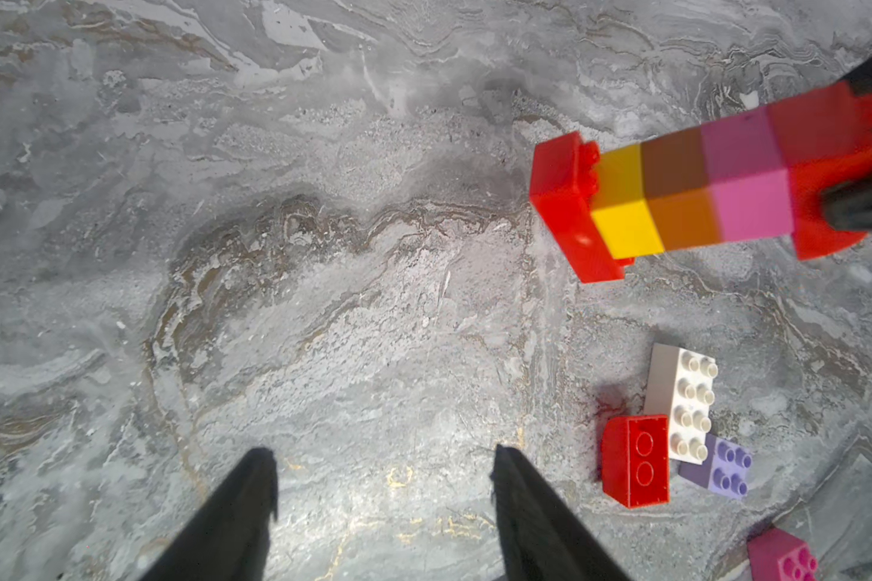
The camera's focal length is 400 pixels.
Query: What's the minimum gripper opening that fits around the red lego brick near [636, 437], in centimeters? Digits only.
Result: 3.9
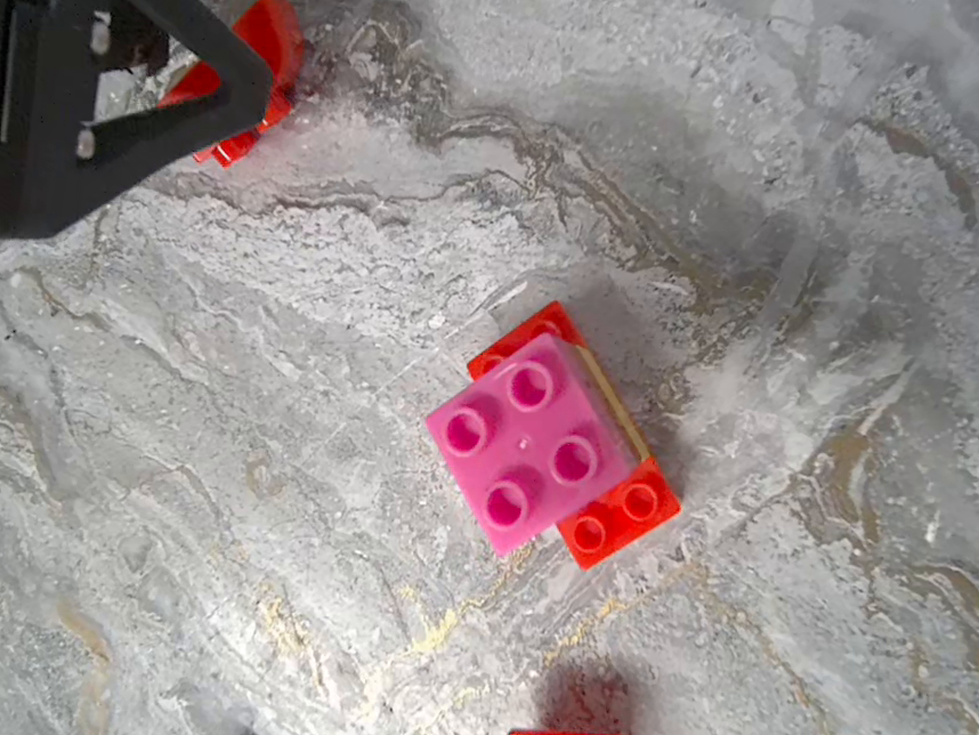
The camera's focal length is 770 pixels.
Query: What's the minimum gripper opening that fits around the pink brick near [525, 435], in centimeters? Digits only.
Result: 3.4
